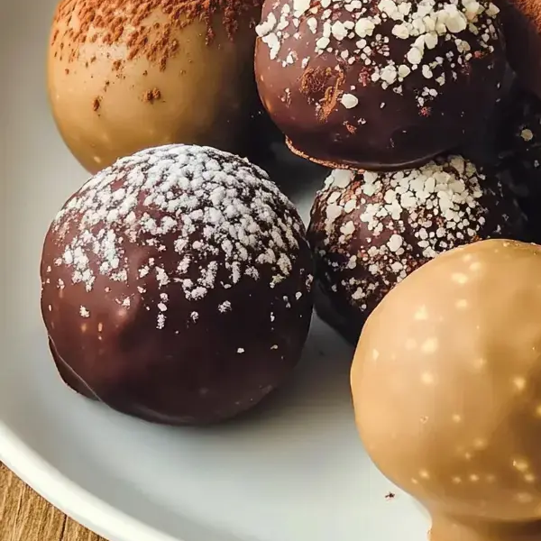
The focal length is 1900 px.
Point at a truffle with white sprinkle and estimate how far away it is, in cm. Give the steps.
Pixel: (178, 286)
Edge pixels: (141, 416), (215, 149)
Size in the image = sqrt((215 - 141)^2 + (416 - 149)^2) = 277 px
Actual size: about 2.9 cm
Distance from the camera = focal length * actual size / size in the image = 1900 * 2.9 / 277 = 19.9 cm
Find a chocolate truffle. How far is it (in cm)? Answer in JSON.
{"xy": [503, 399], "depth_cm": 18.7}
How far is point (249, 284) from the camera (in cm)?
20.2
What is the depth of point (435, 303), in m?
0.192
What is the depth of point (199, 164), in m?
0.209
